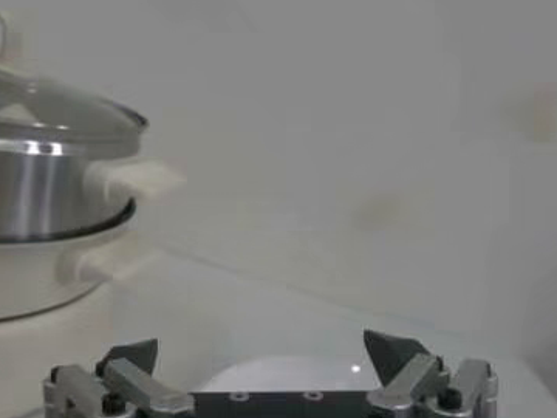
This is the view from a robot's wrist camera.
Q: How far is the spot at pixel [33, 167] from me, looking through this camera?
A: Roughly 0.293m.
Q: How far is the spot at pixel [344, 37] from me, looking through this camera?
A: Roughly 0.677m.
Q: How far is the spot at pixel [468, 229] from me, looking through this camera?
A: Roughly 0.712m.
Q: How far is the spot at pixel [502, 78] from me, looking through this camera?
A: Roughly 0.669m.
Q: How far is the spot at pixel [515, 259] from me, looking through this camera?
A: Roughly 0.715m.
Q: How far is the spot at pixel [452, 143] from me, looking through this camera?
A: Roughly 0.690m.
